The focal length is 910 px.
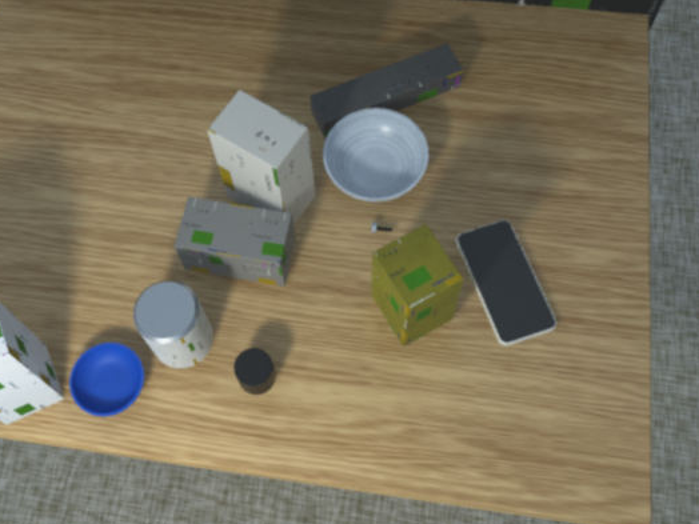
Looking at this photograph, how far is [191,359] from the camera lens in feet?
3.482

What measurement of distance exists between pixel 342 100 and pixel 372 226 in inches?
6.86

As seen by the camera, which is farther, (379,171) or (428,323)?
(379,171)

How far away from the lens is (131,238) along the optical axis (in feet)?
3.780

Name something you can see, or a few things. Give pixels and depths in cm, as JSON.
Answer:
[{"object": "box", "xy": [236, 240], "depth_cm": 106.6}, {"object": "cylinder", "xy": [255, 371], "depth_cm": 104.0}]

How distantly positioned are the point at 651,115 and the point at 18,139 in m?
1.324

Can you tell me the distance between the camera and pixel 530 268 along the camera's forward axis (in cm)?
112.1

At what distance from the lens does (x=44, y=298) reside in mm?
1123

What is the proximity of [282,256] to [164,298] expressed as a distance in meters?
0.146

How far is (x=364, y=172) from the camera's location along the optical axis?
117.8 cm

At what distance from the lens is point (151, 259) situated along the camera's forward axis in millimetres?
1141

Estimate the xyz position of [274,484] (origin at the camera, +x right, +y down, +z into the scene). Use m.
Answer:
(-0.137, 0.404, 1.669)

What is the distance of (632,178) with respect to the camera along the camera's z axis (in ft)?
3.854

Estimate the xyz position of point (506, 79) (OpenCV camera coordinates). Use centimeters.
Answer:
(21.2, -24.8, 123.4)

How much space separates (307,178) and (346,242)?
10.0cm

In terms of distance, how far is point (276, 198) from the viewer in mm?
1066

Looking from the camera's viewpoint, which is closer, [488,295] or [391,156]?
[488,295]

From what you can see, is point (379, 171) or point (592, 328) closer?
point (592, 328)
